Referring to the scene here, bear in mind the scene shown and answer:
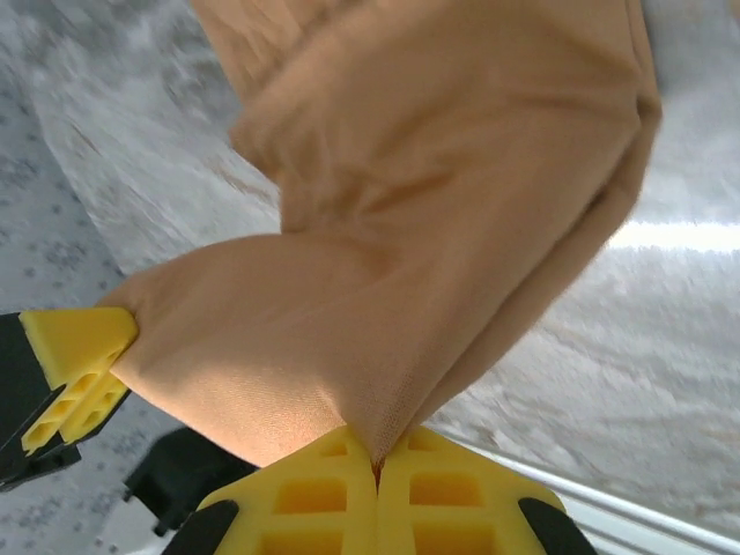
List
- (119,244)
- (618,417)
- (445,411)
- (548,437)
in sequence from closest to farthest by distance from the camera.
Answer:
(618,417) → (548,437) → (445,411) → (119,244)

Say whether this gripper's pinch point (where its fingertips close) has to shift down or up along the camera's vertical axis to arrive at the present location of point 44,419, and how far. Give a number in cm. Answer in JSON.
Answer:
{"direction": "down", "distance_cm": 2.0}

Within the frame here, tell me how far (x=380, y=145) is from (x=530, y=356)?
13.7 centimetres

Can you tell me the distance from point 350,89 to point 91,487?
2.272ft

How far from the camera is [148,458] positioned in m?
0.404

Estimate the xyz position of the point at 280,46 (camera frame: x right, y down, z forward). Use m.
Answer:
(-0.046, -0.117, 0.227)

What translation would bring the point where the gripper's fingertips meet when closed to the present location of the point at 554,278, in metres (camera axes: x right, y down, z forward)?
(0.064, -0.035, 0.068)

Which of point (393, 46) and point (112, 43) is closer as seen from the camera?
point (393, 46)

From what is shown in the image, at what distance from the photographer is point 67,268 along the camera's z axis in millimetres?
596

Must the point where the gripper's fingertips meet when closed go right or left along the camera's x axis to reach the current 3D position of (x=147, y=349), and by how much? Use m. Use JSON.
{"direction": "left", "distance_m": 0.094}

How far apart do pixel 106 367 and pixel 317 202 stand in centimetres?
12.7

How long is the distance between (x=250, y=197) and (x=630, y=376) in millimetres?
260

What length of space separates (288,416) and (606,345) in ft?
0.542

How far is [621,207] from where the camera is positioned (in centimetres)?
16.6

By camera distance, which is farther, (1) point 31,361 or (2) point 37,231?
(2) point 37,231

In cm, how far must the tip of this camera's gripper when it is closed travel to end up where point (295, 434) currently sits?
2.7

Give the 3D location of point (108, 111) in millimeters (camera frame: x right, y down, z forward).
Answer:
(-227, -144, 386)

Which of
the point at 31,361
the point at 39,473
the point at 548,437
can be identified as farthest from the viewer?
the point at 548,437

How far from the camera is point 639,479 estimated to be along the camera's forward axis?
242 millimetres

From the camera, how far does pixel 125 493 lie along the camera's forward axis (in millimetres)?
391

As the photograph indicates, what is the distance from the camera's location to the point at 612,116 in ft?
0.491

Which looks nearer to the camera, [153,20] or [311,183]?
[311,183]

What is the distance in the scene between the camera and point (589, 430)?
246 mm

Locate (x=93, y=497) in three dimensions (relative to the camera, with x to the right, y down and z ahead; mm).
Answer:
(-396, 313, 636)

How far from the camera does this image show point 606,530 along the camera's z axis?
0.892 ft

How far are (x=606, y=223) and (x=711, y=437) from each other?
121mm

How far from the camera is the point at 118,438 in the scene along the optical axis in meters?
0.659
